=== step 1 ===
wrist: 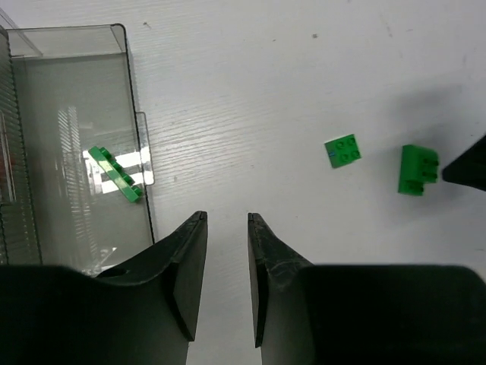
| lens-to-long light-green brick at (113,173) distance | 30.8 cm |
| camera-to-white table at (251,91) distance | 35.7 cm |
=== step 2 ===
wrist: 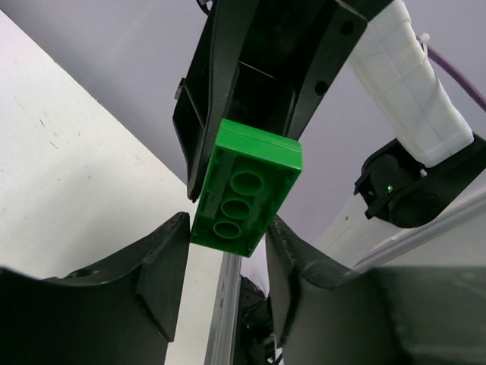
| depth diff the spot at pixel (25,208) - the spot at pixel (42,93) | -13.7 cm |
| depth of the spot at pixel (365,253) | 42.8 cm |
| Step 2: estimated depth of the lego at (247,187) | 11.7 cm |
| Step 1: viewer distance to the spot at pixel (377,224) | 38.3 cm |
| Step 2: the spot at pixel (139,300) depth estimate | 7.7 cm |
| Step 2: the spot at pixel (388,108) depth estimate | 30.0 cm |
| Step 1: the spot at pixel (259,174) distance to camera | 35.4 cm |
